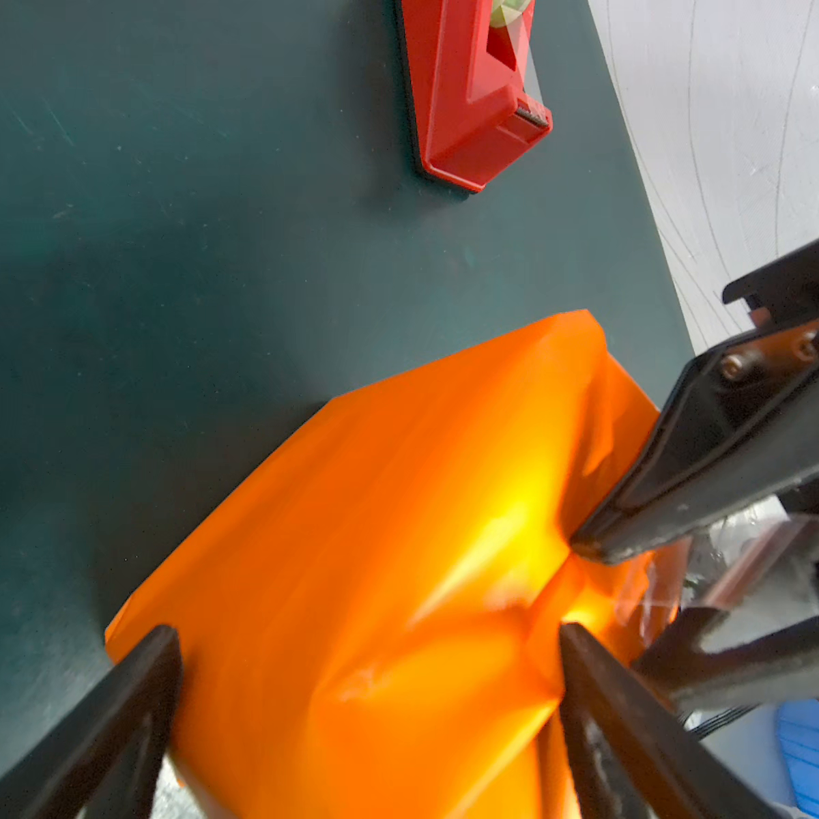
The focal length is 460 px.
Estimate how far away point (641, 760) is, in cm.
6.6
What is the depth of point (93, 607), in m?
0.151
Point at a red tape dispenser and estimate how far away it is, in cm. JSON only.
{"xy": [474, 93], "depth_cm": 25.8}
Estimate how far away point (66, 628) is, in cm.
14.6
